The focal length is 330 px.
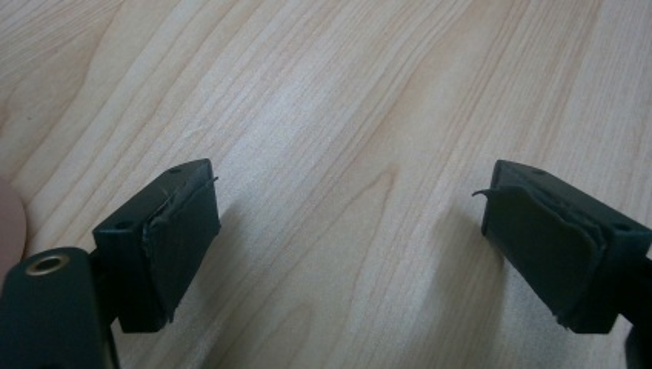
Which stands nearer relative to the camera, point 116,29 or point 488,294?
point 488,294

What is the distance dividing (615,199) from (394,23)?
101 mm

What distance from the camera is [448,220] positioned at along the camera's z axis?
10.1 centimetres

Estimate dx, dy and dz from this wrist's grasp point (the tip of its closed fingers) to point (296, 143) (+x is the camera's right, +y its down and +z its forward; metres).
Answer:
(-0.020, -0.020, 0.000)

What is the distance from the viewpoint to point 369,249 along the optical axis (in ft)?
0.32

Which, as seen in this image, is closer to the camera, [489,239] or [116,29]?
[489,239]

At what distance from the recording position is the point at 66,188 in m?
0.10

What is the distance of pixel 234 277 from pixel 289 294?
0.02 m

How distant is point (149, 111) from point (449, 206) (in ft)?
0.35

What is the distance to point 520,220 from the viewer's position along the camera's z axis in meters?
0.08

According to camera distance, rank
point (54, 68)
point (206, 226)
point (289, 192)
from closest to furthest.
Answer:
point (206, 226) → point (289, 192) → point (54, 68)

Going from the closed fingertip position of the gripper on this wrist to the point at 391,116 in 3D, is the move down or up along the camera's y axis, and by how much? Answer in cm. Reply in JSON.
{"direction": "up", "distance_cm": 3.1}

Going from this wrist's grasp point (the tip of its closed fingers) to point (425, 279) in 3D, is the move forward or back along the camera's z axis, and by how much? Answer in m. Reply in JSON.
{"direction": "back", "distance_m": 0.018}

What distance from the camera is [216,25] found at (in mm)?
136

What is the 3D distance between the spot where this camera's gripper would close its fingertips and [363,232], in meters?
0.01

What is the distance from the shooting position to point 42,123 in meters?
0.12

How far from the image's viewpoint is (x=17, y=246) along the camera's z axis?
0.09 metres

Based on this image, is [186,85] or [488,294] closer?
[488,294]

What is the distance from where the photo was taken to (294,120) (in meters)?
0.12

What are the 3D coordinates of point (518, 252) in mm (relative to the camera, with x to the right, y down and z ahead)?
(46, 16, 78)

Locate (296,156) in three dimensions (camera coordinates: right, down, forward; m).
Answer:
(-0.009, -0.009, 0.110)

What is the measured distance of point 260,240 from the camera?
98 millimetres

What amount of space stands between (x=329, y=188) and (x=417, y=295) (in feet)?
0.13

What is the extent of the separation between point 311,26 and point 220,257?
98 mm

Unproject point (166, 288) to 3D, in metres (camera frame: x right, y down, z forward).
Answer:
(-0.031, 0.021, 0.066)

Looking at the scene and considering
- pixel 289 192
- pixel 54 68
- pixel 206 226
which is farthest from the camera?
pixel 54 68
